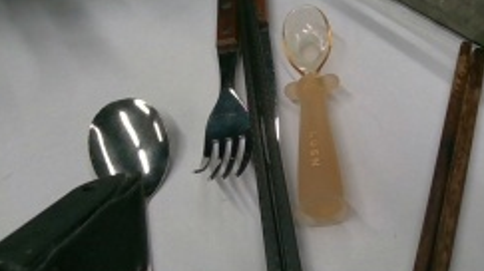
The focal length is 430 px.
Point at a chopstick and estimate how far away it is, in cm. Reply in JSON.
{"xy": [433, 258], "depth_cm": 15.7}
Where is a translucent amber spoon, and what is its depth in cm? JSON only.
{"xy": [307, 30], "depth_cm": 24.0}
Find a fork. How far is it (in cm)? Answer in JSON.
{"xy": [228, 146], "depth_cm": 20.2}
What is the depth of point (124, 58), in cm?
26.0
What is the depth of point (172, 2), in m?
0.295
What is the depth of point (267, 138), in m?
0.197
